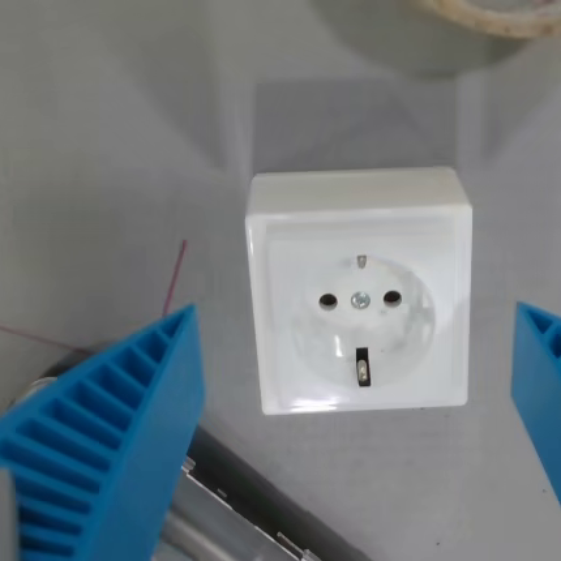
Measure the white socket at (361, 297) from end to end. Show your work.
Physical size ≈ 7.2 cm
Edges: (357, 172), (366, 409)
Size in pixels = √((366 − 357)² + (409 − 172)²) = 237 px
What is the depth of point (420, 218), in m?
0.207
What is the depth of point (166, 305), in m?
0.266
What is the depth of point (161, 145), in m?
0.245
